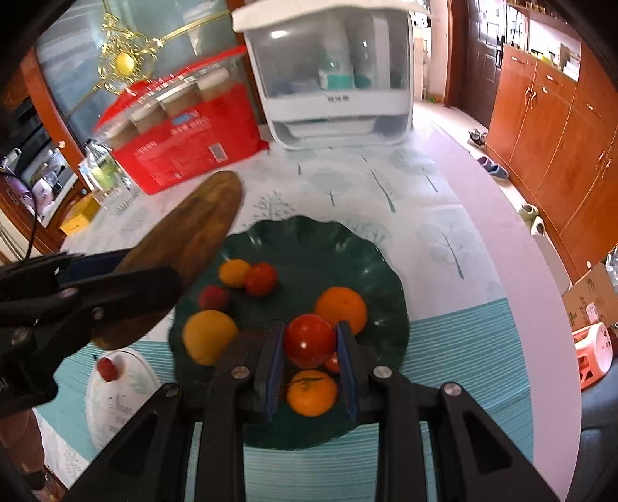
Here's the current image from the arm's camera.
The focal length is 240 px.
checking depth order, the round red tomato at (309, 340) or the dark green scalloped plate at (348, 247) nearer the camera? the round red tomato
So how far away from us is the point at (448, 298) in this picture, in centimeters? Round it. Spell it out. twenty-two centimetres
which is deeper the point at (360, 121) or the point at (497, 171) the point at (497, 171)
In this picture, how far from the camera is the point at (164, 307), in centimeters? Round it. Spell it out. eight centimetres
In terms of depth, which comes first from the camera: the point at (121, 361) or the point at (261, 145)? the point at (121, 361)
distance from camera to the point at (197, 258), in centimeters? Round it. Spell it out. ten centimetres
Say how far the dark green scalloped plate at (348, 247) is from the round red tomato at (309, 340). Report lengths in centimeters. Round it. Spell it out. fifteen centimetres
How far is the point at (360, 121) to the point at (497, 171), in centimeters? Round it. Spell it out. one hundred sixty-five centimetres
